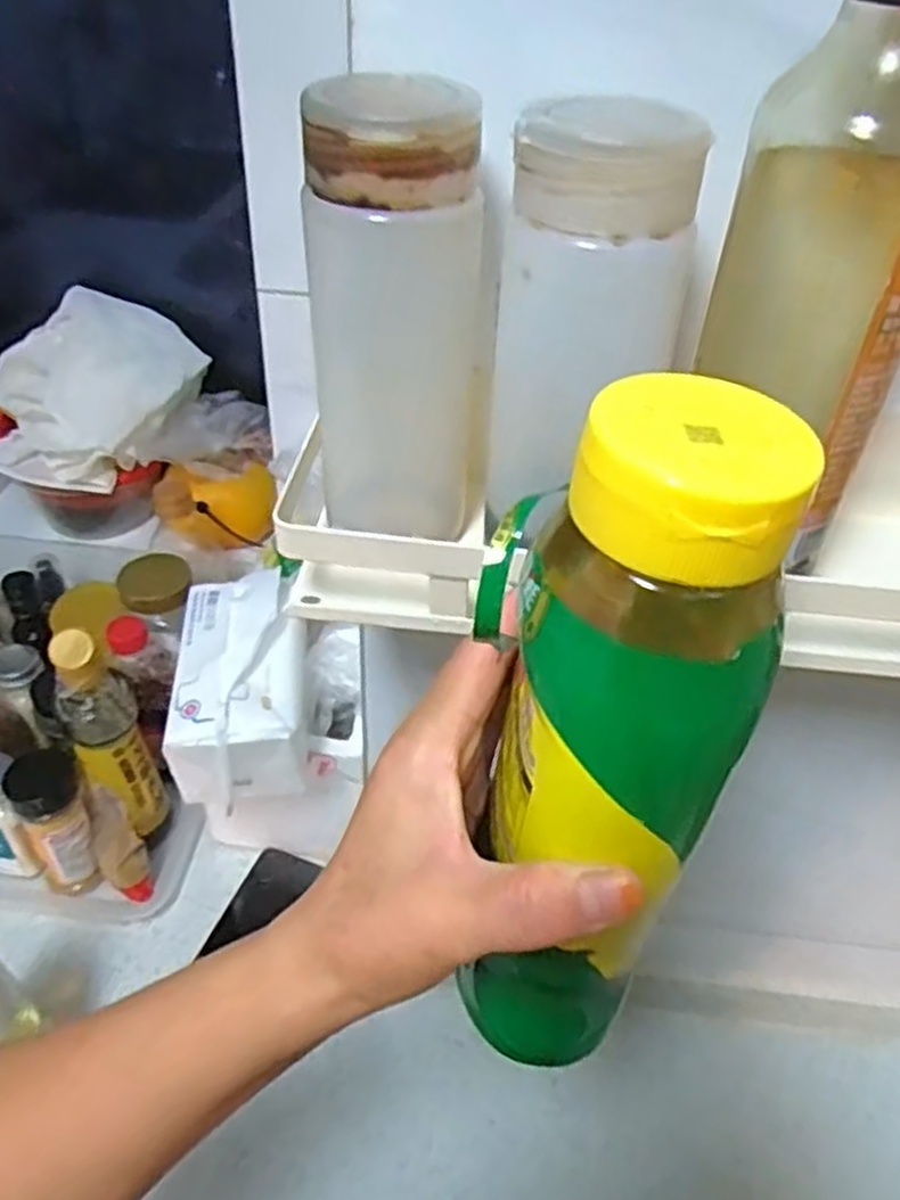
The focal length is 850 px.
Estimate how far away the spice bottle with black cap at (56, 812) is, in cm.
71.4
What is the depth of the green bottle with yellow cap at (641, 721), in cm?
24.6
